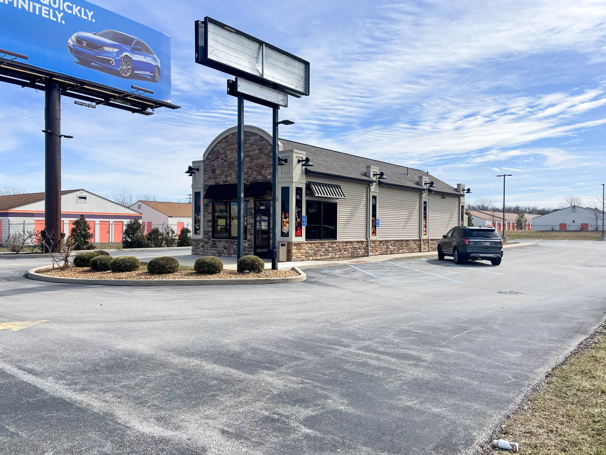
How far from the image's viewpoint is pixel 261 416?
4.16 m

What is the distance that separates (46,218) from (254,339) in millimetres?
24435

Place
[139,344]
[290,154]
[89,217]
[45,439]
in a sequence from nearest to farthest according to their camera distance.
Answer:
[45,439]
[139,344]
[290,154]
[89,217]

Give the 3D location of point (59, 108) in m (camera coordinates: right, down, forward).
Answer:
(-14.43, -7.03, 25.77)

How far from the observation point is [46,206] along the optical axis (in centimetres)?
2575

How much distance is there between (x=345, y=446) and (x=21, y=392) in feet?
11.7

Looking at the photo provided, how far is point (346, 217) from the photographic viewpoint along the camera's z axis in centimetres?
2367

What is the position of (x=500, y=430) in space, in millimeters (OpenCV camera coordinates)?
(1787, 1840, 3877)

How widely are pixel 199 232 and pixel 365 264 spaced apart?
32.5 ft

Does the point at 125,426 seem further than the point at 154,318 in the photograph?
No

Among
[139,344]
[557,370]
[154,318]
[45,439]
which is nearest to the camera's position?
[45,439]

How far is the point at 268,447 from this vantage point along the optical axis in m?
3.57

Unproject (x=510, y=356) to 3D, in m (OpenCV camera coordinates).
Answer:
(2.99, 1.85, 6.17)

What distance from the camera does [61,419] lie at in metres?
4.06

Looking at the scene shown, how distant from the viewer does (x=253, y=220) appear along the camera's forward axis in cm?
2267

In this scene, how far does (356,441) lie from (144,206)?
6394cm

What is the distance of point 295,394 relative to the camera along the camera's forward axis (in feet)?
15.5

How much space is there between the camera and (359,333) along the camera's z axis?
7.50m

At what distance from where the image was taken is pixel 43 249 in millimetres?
26813

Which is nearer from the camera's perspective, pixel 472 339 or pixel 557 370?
pixel 557 370

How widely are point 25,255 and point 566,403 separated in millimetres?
28153

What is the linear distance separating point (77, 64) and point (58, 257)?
13659mm

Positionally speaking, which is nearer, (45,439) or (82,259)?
(45,439)
